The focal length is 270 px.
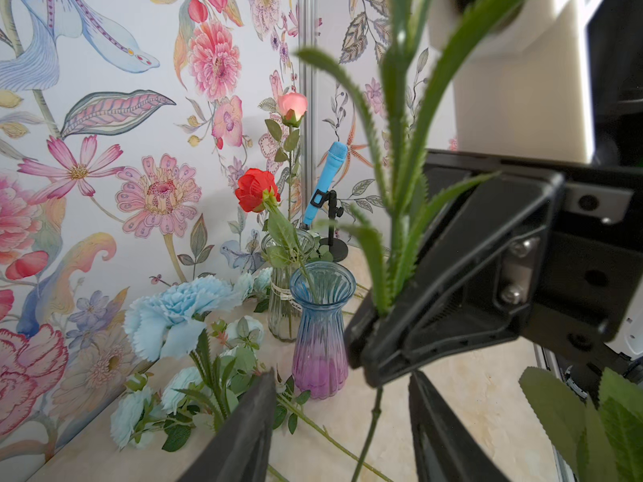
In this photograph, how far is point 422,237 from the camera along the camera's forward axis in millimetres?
91

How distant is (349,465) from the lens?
414 mm

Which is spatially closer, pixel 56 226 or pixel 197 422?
pixel 56 226

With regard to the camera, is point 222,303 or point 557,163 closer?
point 557,163

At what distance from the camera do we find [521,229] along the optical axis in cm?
8.7

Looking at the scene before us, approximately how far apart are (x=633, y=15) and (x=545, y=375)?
19.4 cm

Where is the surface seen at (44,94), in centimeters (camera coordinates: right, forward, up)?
(-31.4, 33.3, 15.7)

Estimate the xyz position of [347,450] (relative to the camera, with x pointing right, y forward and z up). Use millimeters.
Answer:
(43, 428, -308)

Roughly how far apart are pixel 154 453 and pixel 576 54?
596 mm

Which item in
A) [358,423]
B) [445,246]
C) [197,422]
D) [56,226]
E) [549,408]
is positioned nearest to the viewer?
[445,246]

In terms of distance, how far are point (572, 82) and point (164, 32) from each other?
21.12 inches

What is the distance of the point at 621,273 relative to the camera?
8.6 cm

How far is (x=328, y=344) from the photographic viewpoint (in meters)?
0.44

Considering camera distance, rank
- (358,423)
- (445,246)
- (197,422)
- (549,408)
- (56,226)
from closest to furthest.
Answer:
(445,246) < (549,408) < (56,226) < (197,422) < (358,423)

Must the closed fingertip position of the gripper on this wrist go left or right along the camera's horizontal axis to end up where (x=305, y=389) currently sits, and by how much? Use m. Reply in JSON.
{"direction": "left", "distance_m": 0.035}

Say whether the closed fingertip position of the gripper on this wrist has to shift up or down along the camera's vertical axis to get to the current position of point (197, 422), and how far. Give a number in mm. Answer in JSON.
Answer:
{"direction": "down", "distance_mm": 202}

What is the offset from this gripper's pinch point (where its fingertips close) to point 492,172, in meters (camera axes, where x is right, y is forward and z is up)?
(0.057, 0.002, 0.073)

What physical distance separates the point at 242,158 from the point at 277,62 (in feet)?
0.80

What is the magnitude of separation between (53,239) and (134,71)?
23.9 cm

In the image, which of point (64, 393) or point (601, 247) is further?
point (64, 393)

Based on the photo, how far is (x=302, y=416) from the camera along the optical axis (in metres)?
0.45

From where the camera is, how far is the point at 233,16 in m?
0.53

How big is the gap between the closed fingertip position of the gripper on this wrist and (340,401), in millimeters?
453

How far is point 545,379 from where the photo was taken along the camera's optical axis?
17.7 cm

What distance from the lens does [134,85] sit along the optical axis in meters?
0.41

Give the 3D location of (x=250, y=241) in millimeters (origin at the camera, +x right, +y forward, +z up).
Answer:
(-187, 747, 0)

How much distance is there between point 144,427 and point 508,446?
1.878 feet
